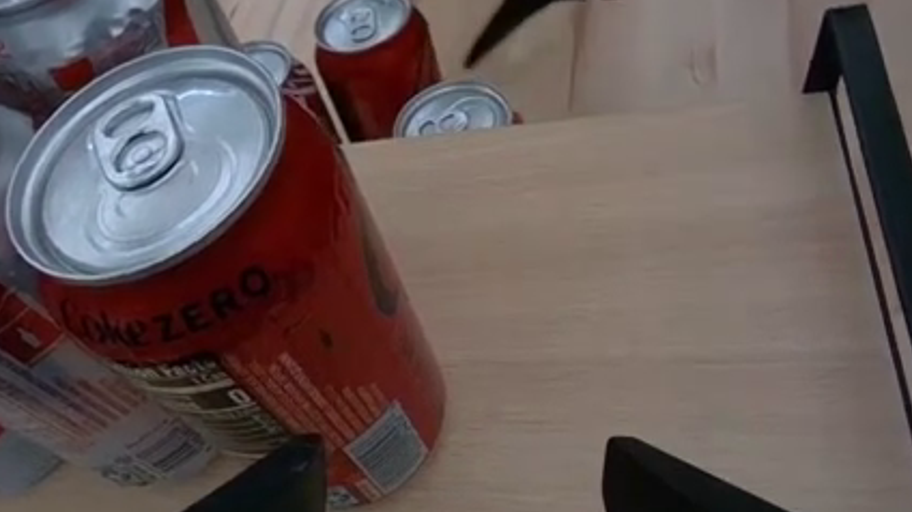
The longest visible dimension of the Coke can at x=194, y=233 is twelve centimetres.
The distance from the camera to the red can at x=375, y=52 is thirty-five centimetres.
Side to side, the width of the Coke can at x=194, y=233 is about five centimetres.
